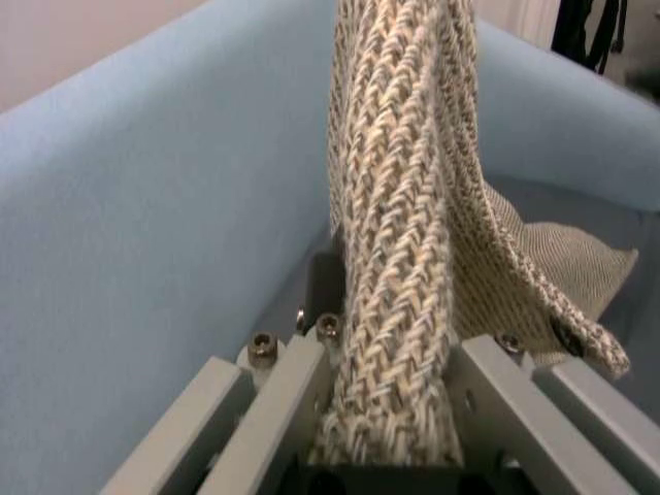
Q1. Which is farther from the spot the photo was taken from, pixel 260,159 or pixel 112,149?
A1. pixel 260,159

Q2. What is the depth value of pixel 204,288 (inches)?
A2. ~21.6 in

Q3. Give me the depth of pixel 173,236. Measure in inches.
A3. ~19.4 in

